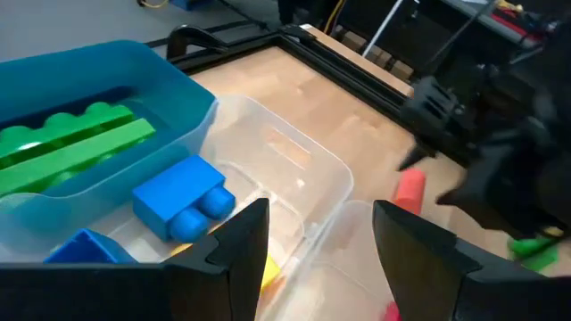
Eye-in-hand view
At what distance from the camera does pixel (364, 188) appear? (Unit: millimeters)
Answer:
About 353 millimeters.
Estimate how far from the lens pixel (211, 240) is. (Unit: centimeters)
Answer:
It's roughly 7.1 centimeters from the lens.
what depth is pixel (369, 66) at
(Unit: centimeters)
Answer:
Somewhere near 61.0 centimeters.
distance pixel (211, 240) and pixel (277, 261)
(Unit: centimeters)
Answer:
approx 19.5 centimeters
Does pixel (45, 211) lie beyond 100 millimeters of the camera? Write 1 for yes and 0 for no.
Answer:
1
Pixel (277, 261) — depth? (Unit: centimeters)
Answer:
Around 25.3 centimeters.
